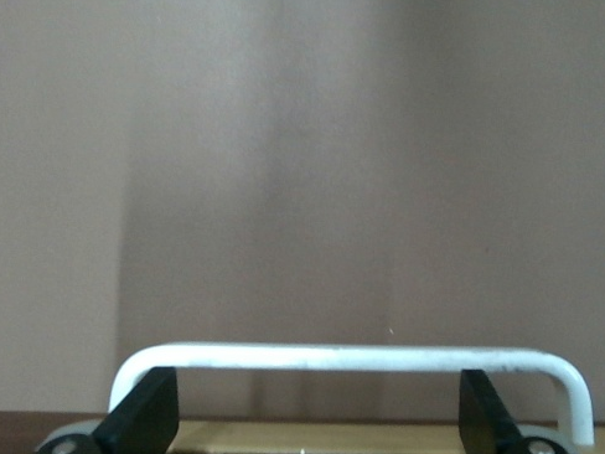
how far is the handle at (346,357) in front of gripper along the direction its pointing About 13 mm along the axis.
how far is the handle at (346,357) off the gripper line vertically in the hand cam Go 8 mm up.
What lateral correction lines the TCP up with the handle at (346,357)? Something like 10 mm to the right.
